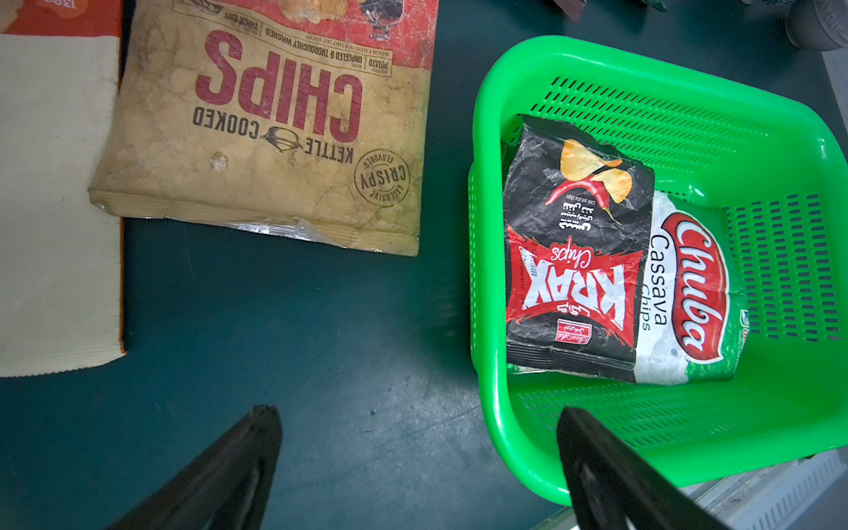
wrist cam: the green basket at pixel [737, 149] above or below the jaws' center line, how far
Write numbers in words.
five centimetres up
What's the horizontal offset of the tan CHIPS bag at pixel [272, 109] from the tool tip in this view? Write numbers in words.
eleven centimetres left
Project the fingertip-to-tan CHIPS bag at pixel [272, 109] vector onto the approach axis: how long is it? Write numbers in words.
seventeen centimetres
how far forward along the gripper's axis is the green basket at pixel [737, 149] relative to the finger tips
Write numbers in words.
twenty-one centimetres
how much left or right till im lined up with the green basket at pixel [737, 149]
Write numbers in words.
twenty-eight centimetres right
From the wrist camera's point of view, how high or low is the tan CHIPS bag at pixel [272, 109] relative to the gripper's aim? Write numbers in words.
eight centimetres up
